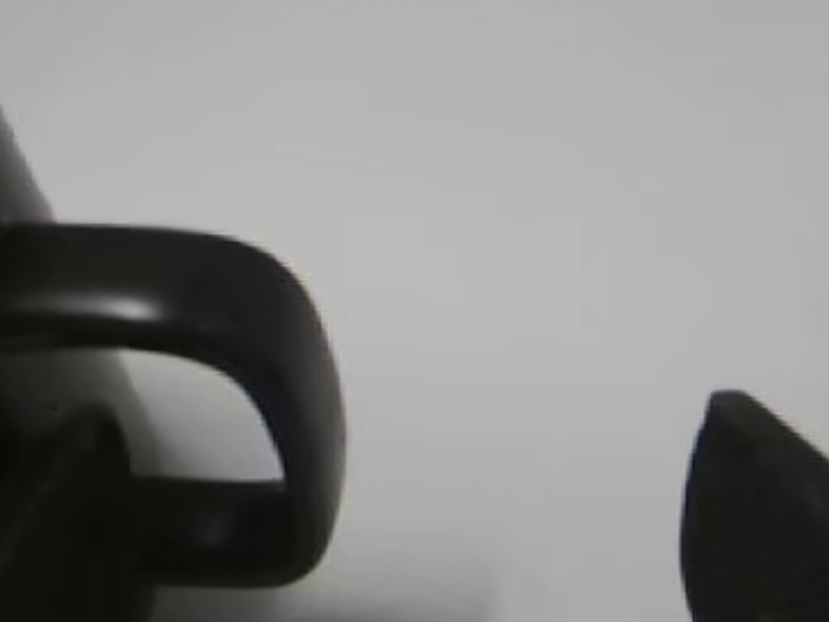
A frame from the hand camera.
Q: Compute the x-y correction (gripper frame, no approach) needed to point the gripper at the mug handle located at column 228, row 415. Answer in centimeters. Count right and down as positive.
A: (-2.9, 2.3)
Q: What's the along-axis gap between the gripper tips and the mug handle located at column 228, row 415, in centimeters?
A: 5.2
